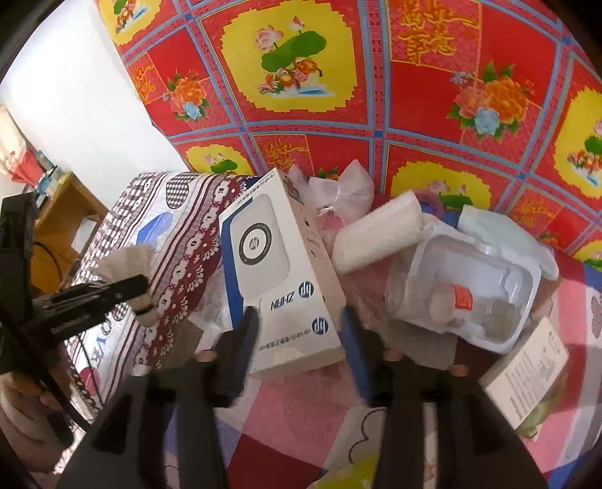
depth check: the point at column 231, row 437 beyond the point at column 207, row 89? Reply YES or NO.

NO

depth check: the point at column 157, row 220 beyond the point at column 265, row 265? Reply YES or NO.

YES

depth check: the point at column 351, row 426 beyond the point at column 207, row 272? Reply YES or NO.

NO

depth check: the white HP box at pixel column 278, row 271 beyond the point at column 111, row 340? Reply YES or NO.

NO

Give me the direct distance from the point at column 265, row 265 to the white HP box at pixel column 278, row 271. Report lengths in cm.

About 1.3 cm

